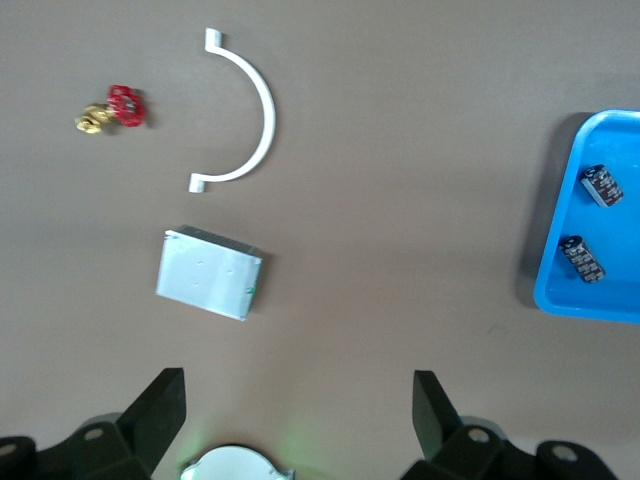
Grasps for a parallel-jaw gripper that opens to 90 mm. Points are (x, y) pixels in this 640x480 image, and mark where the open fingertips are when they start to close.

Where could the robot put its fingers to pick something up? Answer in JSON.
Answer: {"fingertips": [[108, 110], [155, 102]]}

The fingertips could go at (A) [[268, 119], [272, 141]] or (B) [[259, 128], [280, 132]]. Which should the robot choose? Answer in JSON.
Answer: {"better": "B", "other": "too_narrow"}

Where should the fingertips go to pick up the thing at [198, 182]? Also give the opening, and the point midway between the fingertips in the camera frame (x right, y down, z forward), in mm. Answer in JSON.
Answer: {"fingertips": [[259, 126], [281, 131]], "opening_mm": 30, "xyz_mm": [-67, -147, 494]}

